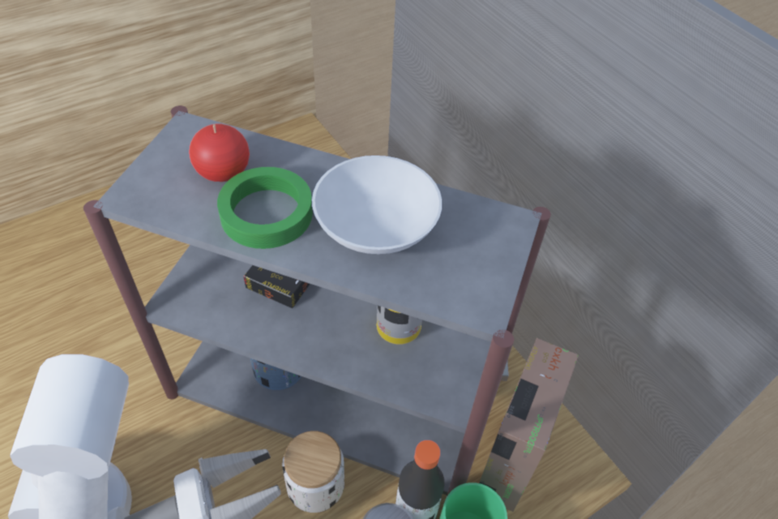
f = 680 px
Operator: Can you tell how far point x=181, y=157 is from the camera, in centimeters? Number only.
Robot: 83.2
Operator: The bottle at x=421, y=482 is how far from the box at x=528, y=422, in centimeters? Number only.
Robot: 15.6
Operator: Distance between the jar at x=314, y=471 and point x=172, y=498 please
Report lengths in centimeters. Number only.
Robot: 18.6
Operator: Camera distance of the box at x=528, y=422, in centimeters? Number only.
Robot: 87.1
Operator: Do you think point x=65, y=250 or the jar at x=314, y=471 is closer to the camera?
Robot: jar at x=314, y=471
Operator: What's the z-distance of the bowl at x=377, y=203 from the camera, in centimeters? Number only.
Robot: 79.1
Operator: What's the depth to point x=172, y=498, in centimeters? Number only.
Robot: 87.7
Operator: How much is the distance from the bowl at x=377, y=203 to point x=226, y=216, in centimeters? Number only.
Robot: 17.1
